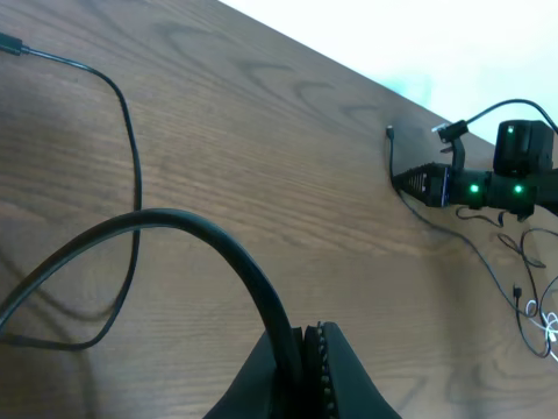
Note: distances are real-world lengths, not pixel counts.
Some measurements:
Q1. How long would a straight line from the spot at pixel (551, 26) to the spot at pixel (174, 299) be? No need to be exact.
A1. ~31 in.

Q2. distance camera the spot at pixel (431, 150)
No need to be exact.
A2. ~31 in.

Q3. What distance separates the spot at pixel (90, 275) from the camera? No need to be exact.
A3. ~13 in.

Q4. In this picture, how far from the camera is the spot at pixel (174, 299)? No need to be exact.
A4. ~14 in.

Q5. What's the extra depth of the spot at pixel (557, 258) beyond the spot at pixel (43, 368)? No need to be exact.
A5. ~25 in.

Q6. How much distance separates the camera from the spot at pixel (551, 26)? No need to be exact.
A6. ~26 in.

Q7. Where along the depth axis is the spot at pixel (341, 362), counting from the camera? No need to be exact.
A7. ~3 in.

